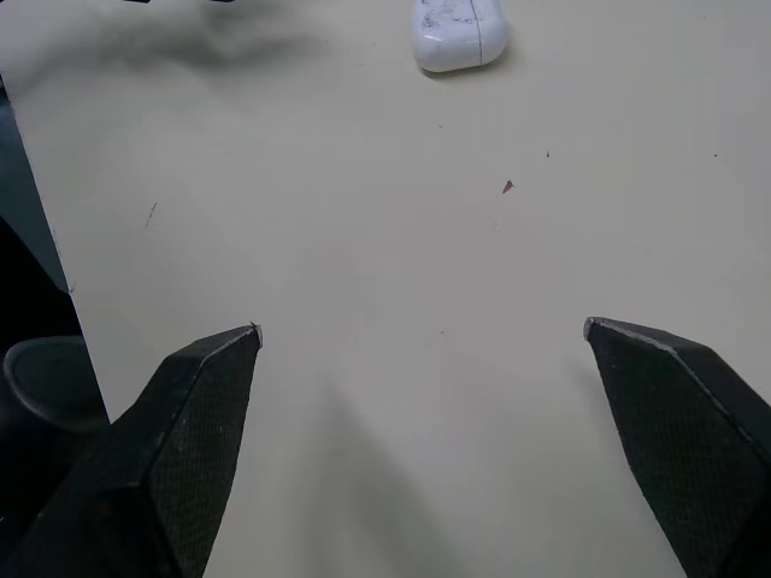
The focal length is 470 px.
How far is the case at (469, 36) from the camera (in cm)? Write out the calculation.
Actual size ≈ 4.5 cm
Endpoints: (413, 36), (510, 36)
Apparent size = 510 - 413 = 97 px
Depth = focal length × actual size / apparent size = 470 × 4.5 / 97 = 21.8 cm
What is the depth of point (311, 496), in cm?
12.6
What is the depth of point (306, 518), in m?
0.123
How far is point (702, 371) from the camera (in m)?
0.070
